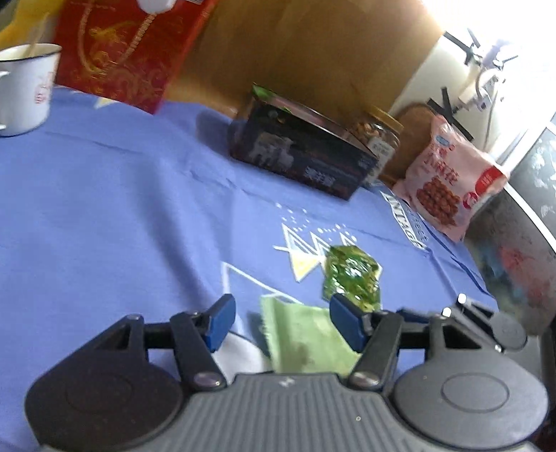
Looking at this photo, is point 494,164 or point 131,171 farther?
point 494,164

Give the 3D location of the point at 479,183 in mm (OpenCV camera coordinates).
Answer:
(452, -103, 469)

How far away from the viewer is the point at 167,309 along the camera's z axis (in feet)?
0.474

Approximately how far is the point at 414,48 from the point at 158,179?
52.1cm

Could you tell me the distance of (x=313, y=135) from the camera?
321mm

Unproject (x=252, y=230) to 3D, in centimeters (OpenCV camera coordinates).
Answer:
(-2.2, 0.4, 23.8)

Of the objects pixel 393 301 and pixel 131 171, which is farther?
pixel 393 301

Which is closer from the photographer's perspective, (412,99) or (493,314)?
(493,314)

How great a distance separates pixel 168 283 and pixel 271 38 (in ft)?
1.403

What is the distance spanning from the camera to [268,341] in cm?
15.5

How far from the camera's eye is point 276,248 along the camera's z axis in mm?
235

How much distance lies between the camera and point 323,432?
4.1cm

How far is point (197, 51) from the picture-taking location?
37.1 centimetres

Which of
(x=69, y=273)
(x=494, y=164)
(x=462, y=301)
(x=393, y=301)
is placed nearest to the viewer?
(x=69, y=273)

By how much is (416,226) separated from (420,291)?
0.199 meters

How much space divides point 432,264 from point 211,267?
14.42 inches

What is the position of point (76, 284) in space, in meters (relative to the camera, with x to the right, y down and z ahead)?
(-0.118, 0.032, 0.120)

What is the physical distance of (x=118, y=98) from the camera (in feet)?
0.938

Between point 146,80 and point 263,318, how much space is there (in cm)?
32.2

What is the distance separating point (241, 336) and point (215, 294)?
33 millimetres

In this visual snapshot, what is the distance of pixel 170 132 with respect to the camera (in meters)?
0.288

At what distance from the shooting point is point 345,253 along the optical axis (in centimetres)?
27.4

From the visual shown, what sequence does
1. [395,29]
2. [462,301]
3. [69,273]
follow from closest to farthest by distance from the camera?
[69,273] → [462,301] → [395,29]
